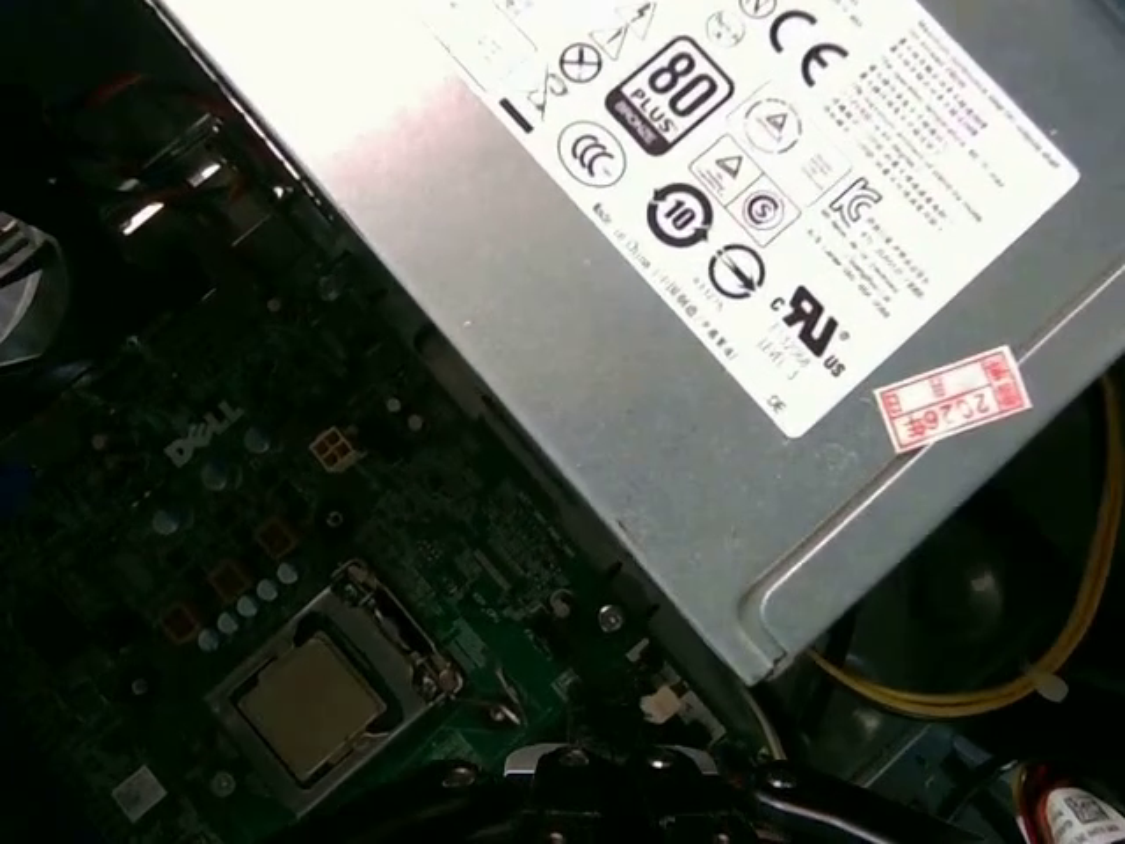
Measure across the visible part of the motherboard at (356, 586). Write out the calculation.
True size: about 16.1 cm
Edges: (78, 797), (519, 464)
Size in pixels = sqrt((519 - 78)^2 + (797 - 464)^2) = 553 px
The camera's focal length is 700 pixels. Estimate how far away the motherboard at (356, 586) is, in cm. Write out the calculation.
Depth = focal length * true size / size in pixels = 700 * 16.1 / 553 = 20.4 cm
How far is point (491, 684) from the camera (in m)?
0.21
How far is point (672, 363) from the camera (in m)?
0.07
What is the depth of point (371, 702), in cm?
20.0
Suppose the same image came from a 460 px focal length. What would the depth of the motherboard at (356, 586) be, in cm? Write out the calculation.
Depth = focal length * true size / size in pixels = 460 * 16.1 / 553 = 13.4 cm
